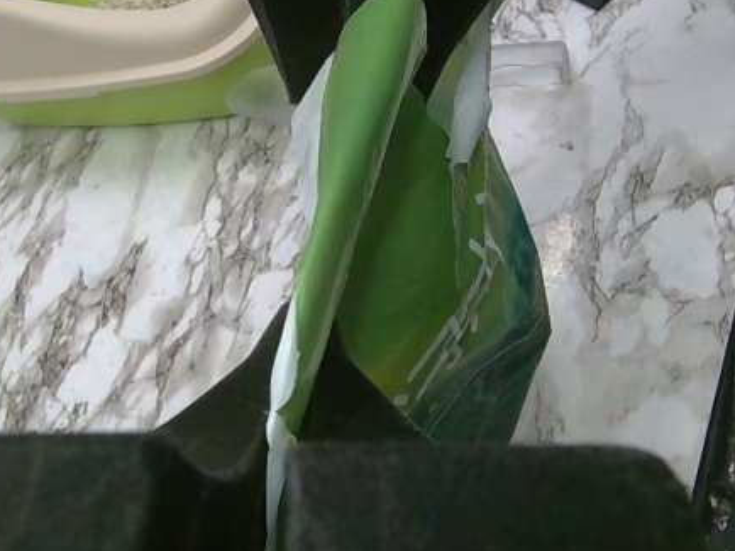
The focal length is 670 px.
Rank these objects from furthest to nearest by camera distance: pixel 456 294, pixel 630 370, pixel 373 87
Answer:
pixel 630 370 > pixel 456 294 > pixel 373 87

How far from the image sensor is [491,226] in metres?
0.203

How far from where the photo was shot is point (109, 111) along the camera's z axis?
51.1 cm

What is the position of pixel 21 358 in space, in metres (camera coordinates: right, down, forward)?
(-0.251, 0.060, 0.471)

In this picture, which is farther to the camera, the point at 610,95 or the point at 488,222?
the point at 610,95

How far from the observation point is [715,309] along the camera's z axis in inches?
13.88

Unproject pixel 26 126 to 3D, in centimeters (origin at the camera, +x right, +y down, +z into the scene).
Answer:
(-31.3, -13.6, 58.5)

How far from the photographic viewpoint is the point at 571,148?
1.363 feet

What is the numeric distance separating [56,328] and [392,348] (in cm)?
39.2

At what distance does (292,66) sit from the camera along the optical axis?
0.641 feet

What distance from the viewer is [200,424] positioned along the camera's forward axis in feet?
0.277

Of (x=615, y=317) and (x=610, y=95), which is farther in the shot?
(x=610, y=95)

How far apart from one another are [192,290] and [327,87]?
0.364 meters

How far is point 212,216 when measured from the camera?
0.476 meters

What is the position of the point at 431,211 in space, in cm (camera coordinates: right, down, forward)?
(1.5, -1.5, 15.8)

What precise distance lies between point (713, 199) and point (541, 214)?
3.69 inches

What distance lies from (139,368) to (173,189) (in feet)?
0.464

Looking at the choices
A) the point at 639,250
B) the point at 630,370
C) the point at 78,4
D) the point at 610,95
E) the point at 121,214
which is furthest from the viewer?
the point at 78,4

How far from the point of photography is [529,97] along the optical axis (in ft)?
1.446

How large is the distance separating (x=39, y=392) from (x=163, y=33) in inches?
10.25

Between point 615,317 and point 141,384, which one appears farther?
point 141,384

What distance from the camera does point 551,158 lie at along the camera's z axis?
417 mm

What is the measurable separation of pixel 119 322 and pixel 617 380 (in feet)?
1.057
